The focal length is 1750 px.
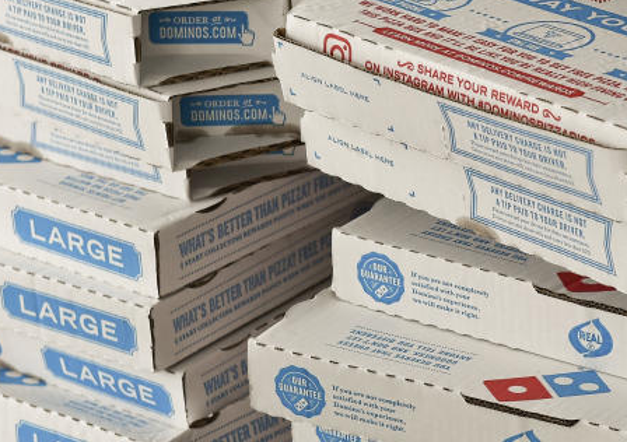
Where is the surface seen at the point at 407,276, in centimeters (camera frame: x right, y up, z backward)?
(8, -5, -150)

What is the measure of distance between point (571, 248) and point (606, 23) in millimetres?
190

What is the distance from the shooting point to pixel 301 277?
1.73m

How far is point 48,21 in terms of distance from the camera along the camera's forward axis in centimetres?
158

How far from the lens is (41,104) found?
167cm

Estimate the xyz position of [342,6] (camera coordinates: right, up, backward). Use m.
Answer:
(0.02, 0.17, -1.42)

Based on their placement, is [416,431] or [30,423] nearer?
[416,431]

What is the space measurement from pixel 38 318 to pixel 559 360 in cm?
53

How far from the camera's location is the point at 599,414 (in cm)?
137

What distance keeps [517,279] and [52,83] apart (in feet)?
1.61

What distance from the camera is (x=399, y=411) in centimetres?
147

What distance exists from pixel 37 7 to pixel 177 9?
160 millimetres

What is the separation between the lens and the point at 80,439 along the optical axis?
169 centimetres

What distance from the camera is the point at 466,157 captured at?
1331 millimetres

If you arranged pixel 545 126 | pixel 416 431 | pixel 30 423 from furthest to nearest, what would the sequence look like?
pixel 30 423 → pixel 416 431 → pixel 545 126

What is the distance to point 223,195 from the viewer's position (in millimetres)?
1607

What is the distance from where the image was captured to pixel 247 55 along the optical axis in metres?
1.53

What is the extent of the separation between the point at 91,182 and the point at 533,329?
1.54 feet

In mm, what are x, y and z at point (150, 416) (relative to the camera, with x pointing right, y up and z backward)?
(-154, -185, -1665)

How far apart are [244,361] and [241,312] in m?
0.05

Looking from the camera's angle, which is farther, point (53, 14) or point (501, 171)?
point (53, 14)

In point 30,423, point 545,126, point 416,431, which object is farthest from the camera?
point 30,423

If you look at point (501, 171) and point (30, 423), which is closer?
point (501, 171)
